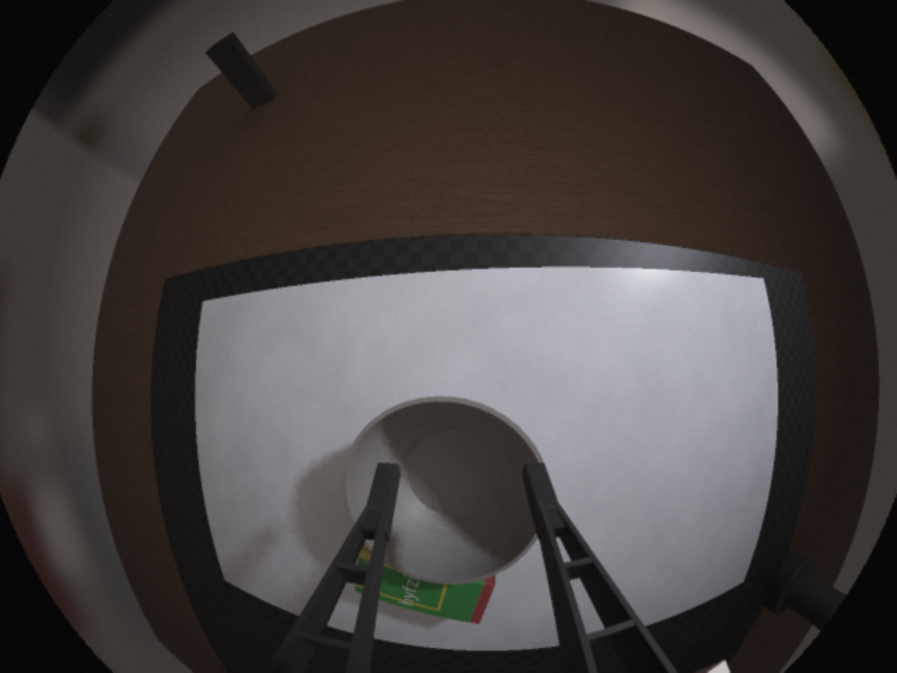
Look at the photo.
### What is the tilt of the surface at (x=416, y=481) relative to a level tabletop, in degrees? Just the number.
1

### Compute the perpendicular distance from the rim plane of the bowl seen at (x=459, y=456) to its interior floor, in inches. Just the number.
1.9

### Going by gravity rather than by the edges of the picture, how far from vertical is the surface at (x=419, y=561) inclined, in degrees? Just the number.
10

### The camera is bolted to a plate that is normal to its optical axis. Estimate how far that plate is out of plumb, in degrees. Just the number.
78

